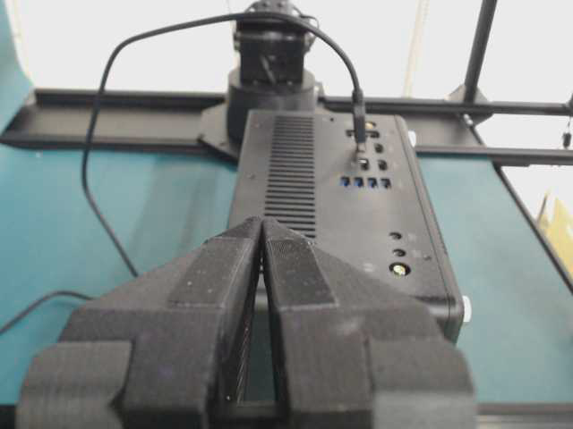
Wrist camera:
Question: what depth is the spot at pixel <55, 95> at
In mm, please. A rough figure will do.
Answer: 846 mm

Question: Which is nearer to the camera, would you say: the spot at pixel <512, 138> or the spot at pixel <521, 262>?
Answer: The spot at pixel <521, 262>

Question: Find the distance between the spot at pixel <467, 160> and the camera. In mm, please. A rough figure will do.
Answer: 760 mm

